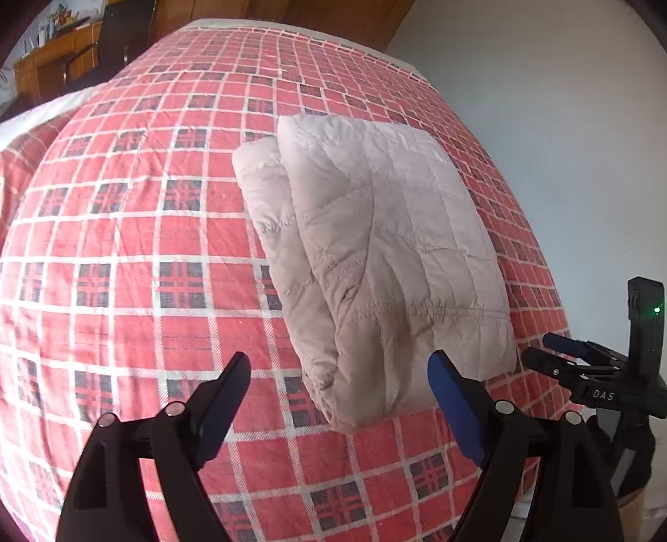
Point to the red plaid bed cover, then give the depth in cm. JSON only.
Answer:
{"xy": [135, 246], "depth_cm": 19.4}

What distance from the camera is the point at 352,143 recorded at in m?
0.22

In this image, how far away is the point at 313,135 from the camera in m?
0.21

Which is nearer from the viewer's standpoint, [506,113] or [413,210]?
[413,210]

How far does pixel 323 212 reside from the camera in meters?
0.18

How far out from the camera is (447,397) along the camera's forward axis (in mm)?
89

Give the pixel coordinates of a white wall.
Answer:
(556, 115)

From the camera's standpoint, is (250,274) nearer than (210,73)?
Yes

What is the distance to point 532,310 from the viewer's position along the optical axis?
375 millimetres

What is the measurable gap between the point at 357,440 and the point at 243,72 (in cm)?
64.4

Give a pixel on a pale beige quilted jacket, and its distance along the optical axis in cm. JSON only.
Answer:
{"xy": [374, 246], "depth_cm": 17.7}

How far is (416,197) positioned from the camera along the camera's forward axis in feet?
0.72

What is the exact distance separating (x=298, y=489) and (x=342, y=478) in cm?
3.8

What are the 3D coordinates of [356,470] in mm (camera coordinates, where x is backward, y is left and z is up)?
(-176, -18, -166)

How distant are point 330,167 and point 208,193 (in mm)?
141

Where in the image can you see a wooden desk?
[52,57]

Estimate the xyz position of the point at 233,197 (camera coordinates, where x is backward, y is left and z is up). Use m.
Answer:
(-0.264, 0.107, 0.079)

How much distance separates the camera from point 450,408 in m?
0.09

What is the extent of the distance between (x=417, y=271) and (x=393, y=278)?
24 mm

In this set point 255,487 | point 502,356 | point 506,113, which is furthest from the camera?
point 506,113

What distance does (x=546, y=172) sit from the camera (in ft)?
2.47
